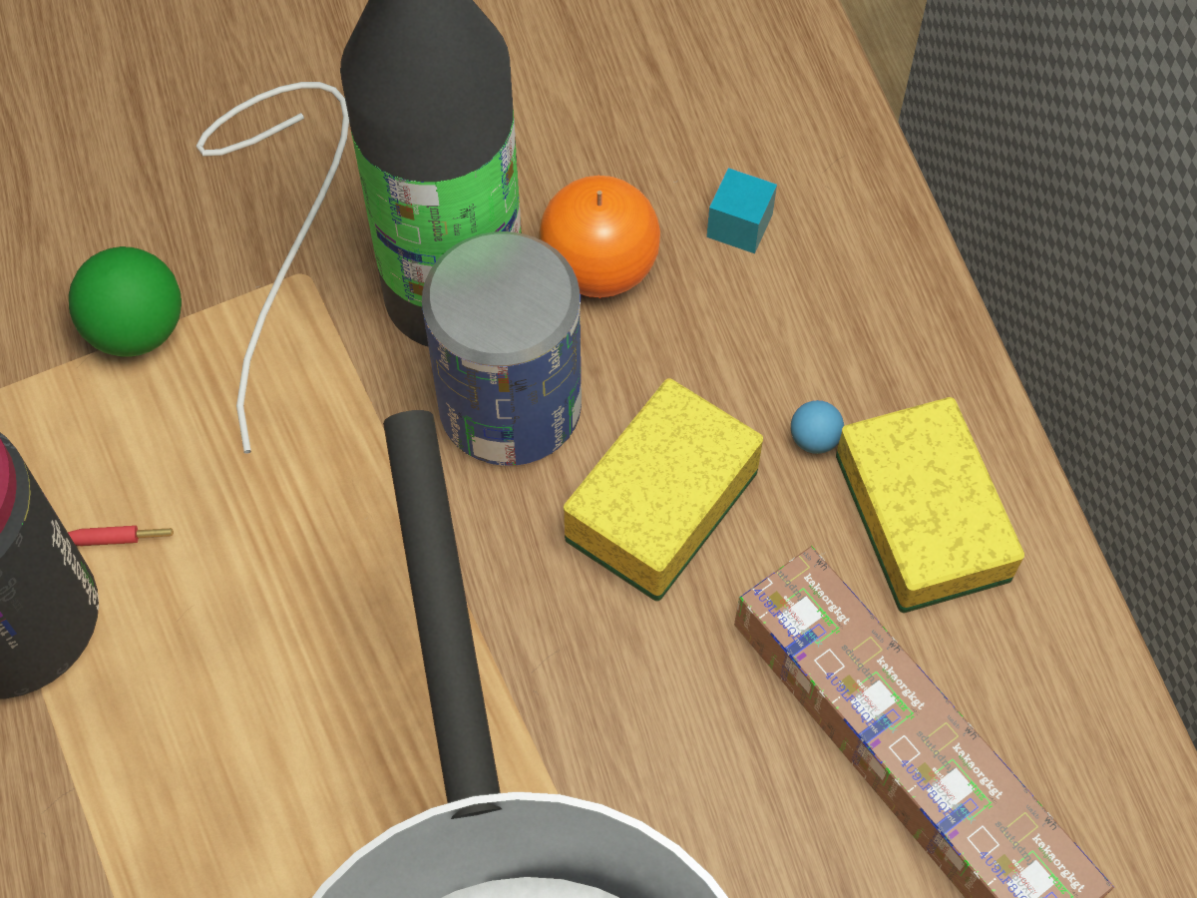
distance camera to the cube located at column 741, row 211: 97.0 centimetres
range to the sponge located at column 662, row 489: 88.1 centimetres
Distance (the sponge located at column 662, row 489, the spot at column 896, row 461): 11.7 centimetres
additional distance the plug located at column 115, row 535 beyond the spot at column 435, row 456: 12.5 centimetres
